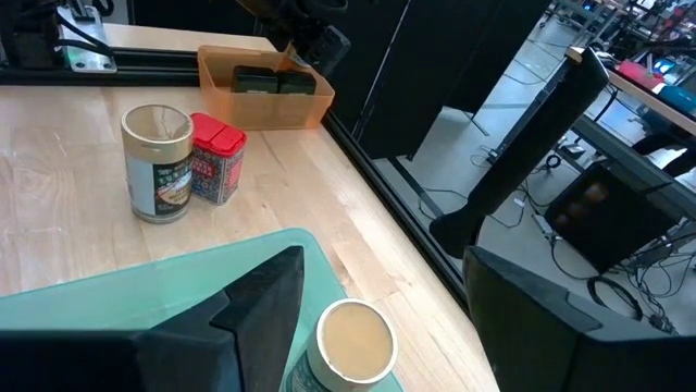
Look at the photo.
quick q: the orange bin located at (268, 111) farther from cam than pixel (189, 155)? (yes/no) Yes
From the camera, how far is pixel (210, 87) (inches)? Its depth is about 18.7 inches.
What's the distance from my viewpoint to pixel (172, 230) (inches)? Estimated at 14.5 inches.
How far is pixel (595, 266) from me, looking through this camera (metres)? Close to 2.043 metres.
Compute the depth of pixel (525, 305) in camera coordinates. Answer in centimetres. Pixel (525, 305) sits about 7.3 centimetres away.
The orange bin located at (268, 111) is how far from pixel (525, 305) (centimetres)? They're about 48.8 centimetres apart.
